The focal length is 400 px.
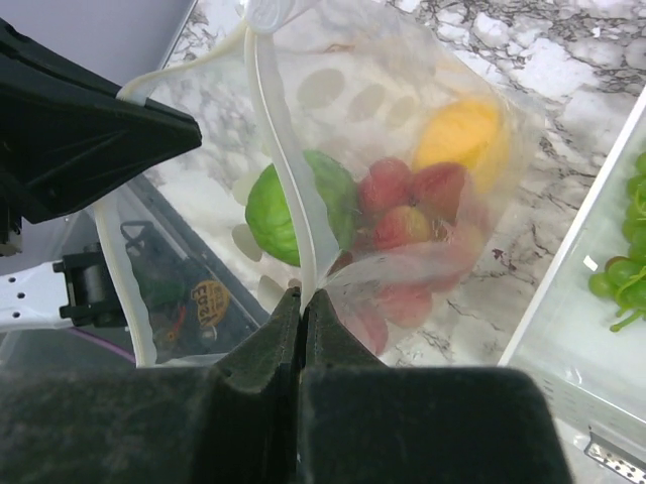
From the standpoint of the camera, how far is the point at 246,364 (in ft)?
0.25

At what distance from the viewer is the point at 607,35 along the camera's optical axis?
0.32 meters

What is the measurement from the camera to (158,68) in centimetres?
59.5

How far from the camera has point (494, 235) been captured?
349mm

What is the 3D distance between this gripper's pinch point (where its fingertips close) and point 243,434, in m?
0.10

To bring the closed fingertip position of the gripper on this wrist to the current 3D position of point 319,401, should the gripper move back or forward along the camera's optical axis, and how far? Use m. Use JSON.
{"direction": "back", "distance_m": 0.118}

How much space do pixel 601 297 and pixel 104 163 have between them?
0.35 meters

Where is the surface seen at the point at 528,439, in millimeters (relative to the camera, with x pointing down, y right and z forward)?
(14, 15, 29)

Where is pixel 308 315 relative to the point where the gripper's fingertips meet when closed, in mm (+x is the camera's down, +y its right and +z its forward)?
(0, 1, -37)

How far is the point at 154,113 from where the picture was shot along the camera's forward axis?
184mm

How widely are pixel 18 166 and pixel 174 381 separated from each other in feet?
0.59

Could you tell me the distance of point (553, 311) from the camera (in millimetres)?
323

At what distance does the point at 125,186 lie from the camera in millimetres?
599

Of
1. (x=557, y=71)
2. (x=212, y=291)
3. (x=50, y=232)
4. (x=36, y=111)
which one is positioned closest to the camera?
(x=36, y=111)

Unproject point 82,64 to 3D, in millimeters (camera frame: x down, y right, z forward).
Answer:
(-253, -341, 546)

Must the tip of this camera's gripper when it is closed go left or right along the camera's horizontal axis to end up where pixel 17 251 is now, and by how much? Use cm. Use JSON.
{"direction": "left", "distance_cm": 12.6}

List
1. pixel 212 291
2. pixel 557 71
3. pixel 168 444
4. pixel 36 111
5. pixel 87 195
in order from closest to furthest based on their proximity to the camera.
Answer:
pixel 168 444, pixel 36 111, pixel 87 195, pixel 557 71, pixel 212 291

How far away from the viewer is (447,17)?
37.6 cm

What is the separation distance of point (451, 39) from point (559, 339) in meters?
0.29

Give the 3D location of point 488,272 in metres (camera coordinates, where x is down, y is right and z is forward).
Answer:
(0.025, 0.144, 0.351)

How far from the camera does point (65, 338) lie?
61.3cm

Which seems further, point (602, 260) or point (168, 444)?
point (602, 260)

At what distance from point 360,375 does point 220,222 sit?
1.617 ft

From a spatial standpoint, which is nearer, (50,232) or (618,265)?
(618,265)

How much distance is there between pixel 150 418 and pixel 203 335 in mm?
499

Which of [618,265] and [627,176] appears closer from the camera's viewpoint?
[618,265]

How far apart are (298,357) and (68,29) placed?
2.024 feet
